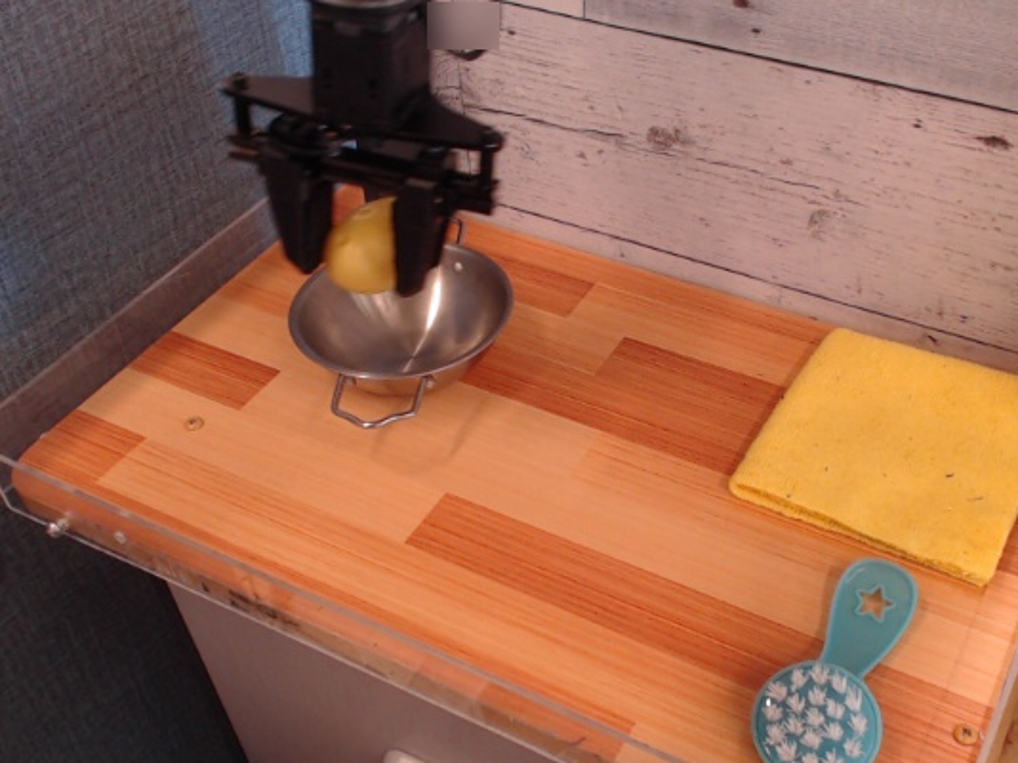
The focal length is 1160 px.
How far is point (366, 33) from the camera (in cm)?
38.0
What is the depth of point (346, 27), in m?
0.381
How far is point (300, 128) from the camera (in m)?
0.420
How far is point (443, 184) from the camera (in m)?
0.415
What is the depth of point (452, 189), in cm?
41.8
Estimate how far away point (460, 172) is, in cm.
42.3
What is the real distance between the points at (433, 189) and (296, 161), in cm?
5.1
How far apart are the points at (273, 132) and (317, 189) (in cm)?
3.0
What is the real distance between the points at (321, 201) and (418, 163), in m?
0.047
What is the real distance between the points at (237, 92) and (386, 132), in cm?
5.7
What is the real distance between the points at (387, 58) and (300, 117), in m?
0.042
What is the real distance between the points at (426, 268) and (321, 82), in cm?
7.5
